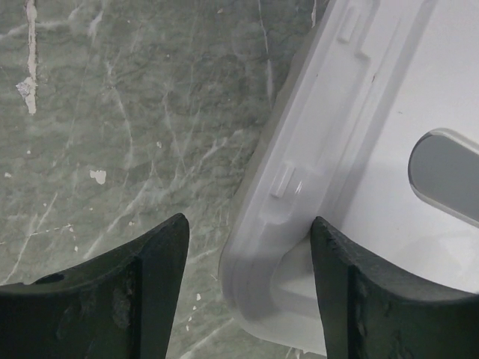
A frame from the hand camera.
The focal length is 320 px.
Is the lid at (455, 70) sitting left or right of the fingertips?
right
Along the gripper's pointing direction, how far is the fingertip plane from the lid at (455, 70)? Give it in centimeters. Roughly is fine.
6
